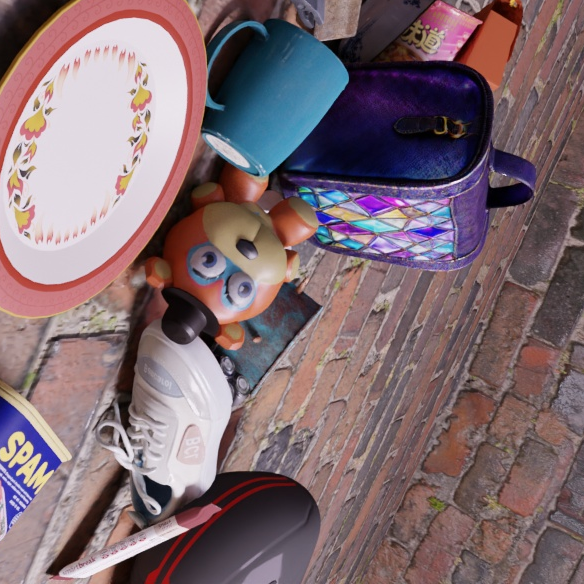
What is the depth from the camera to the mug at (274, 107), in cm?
71.0
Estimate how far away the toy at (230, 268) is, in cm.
75.2
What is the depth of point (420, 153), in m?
0.798
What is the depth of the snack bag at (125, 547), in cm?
84.2
